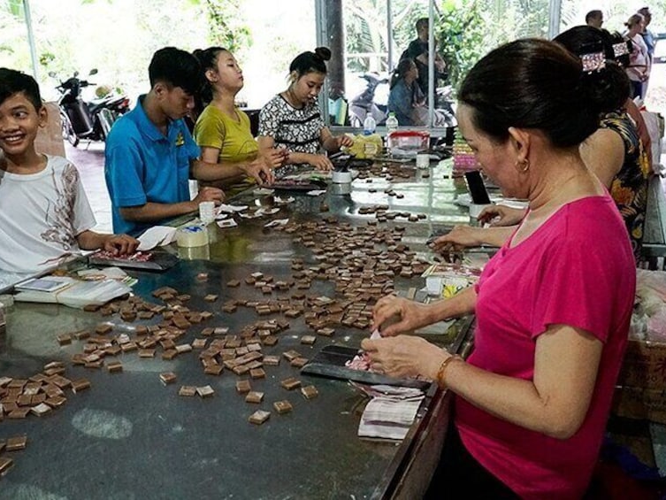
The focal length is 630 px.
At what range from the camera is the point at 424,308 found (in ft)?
5.52

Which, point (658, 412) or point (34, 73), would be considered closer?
point (658, 412)

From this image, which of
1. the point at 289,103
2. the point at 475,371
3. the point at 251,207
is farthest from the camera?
the point at 289,103

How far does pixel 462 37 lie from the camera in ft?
24.8

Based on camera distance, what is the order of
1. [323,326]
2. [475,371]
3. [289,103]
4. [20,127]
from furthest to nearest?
[289,103] > [20,127] > [323,326] > [475,371]

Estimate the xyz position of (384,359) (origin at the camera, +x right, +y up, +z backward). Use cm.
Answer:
(11, -24, -137)

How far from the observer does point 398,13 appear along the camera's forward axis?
794 cm

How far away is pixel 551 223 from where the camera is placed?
122 centimetres

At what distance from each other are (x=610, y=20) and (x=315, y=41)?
464 cm

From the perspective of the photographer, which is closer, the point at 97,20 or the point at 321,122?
the point at 321,122

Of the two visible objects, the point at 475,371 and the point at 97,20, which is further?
the point at 97,20

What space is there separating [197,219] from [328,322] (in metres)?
1.29

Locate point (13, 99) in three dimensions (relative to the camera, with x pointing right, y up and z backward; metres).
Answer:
(-1.19, 0.56, -2.32)

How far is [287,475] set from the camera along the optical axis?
115 cm

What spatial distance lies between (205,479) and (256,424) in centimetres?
19

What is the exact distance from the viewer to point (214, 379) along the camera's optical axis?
1.52m

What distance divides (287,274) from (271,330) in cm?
49

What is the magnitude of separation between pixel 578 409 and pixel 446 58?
7.13 meters

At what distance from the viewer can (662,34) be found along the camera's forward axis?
37.2 feet

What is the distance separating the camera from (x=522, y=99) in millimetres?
1167

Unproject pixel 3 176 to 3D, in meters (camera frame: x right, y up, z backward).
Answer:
(-1.28, 0.28, -2.40)

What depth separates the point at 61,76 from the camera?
1225 cm

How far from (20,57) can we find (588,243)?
10334mm
